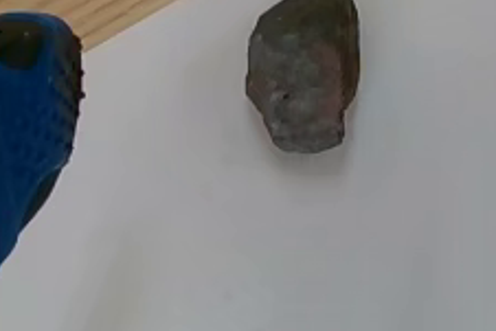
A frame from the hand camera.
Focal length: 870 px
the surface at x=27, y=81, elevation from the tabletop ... 0.057m.
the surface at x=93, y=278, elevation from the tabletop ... 0.000m.
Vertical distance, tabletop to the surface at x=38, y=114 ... 0.053m.
